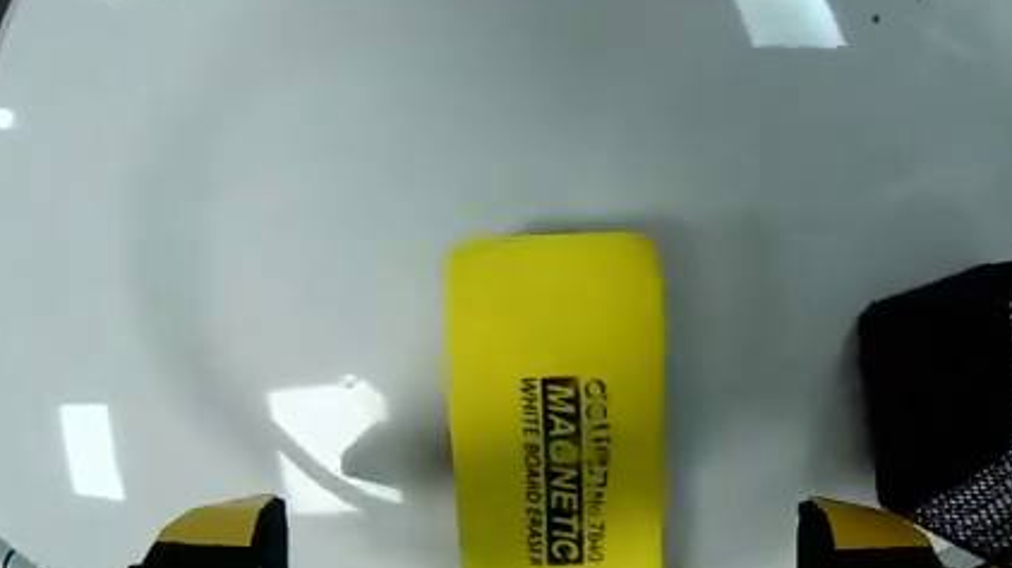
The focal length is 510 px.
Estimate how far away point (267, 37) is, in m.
0.148
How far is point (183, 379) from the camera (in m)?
0.139
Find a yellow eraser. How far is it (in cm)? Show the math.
Pixel: (555, 315)
Edge pixels: (452, 449), (663, 449)
Apparent size = 663 - 452 = 211 px
True size ≈ 4.8 cm
Distance = focal length * true size / apparent size = 510 * 4.8 / 211 = 11.6 cm
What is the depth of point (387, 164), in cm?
14.2
